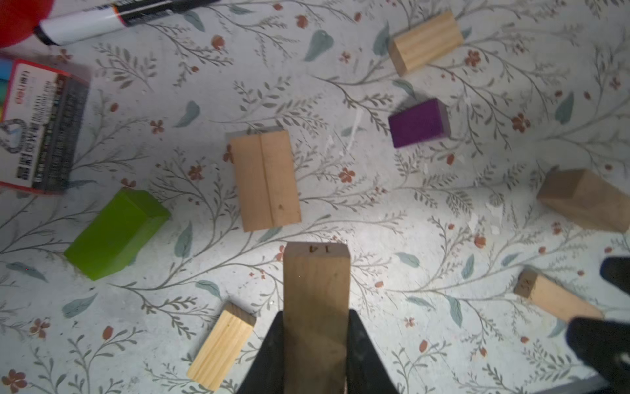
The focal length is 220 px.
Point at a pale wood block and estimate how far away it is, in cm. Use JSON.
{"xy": [230, 333], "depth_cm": 18.6}
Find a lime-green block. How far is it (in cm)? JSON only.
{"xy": [132, 218], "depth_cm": 16.6}
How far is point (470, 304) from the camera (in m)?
0.216
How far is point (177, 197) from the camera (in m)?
0.196
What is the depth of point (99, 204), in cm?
19.2
